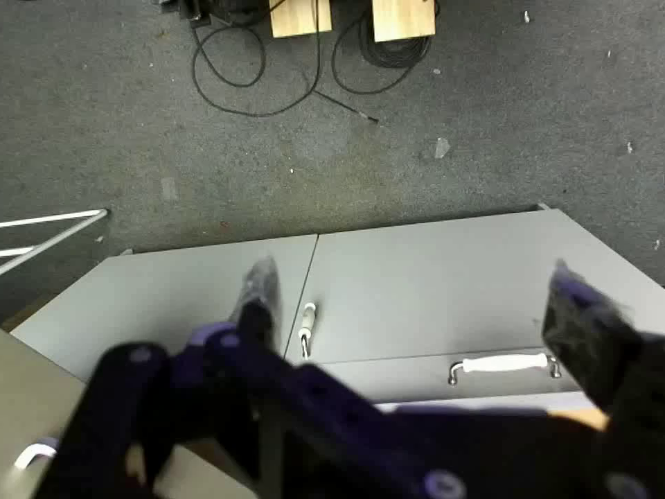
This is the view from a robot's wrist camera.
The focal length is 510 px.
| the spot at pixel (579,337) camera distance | 5.7 in |
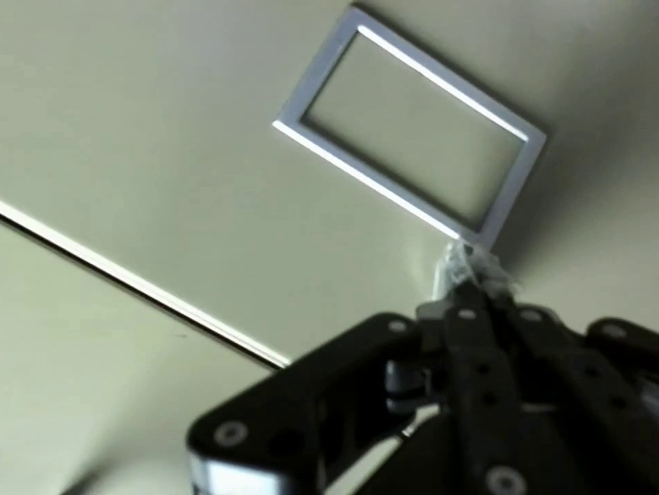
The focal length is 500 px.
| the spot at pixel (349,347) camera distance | 4.4 in |
